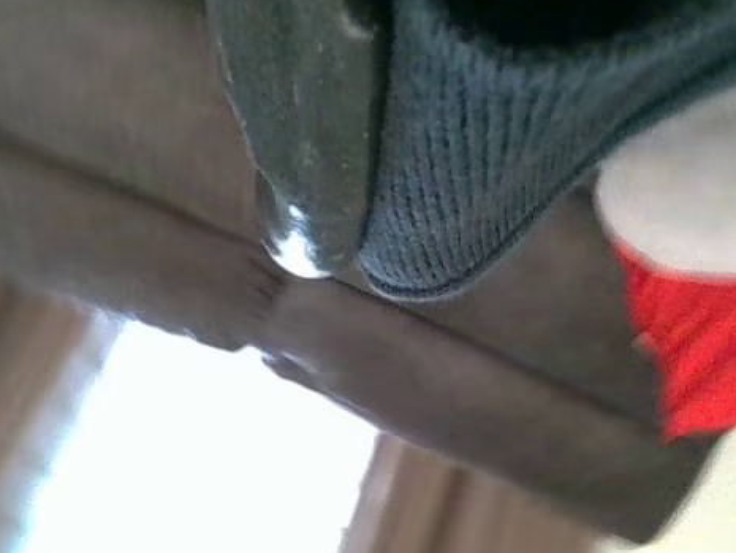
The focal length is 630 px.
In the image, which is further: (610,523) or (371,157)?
(610,523)

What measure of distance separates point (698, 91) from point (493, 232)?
2.7 centimetres

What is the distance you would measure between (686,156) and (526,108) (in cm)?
68.5

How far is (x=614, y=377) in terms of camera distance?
99.5cm

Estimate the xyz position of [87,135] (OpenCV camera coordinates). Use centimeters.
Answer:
(-40.9, -20.6, 91.6)

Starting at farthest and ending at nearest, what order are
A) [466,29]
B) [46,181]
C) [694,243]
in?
[46,181] → [694,243] → [466,29]

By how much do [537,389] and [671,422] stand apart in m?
0.215

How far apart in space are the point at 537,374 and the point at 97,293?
2.293ft

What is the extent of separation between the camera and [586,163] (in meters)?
0.081

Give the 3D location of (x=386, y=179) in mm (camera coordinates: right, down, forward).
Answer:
(2, -11, 73)

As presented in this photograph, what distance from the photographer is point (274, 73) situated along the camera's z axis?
0.249 ft

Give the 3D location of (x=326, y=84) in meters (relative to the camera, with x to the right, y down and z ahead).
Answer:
(-0.005, -0.022, 0.074)

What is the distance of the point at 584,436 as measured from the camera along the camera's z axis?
1.012 metres

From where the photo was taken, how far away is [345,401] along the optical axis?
3.391ft

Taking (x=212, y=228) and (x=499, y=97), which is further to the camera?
(x=212, y=228)

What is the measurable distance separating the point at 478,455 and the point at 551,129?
101.4 centimetres

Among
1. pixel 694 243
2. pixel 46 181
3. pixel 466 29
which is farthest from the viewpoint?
pixel 46 181

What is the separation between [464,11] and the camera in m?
0.064

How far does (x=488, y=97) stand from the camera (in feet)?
0.221

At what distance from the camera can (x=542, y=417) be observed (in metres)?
1.004

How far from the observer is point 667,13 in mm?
64

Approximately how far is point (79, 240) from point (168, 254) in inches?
5.26

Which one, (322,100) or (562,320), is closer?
(322,100)
